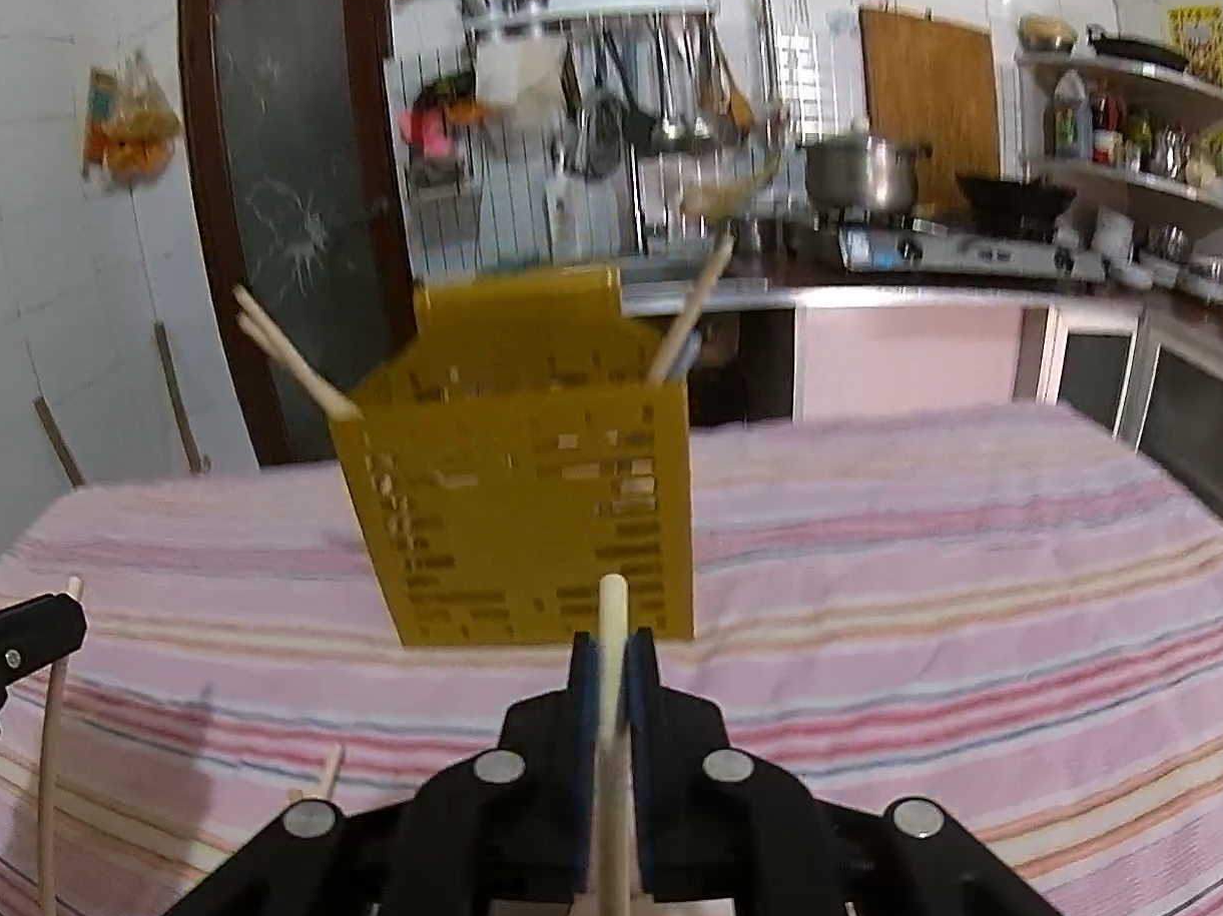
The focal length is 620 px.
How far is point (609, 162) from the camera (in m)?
1.278
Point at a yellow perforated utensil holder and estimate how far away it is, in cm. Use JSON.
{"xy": [514, 464], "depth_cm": 25.3}
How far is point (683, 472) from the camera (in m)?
0.254
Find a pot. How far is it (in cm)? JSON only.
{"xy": [858, 169], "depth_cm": 102.2}
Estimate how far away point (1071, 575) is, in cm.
28.0
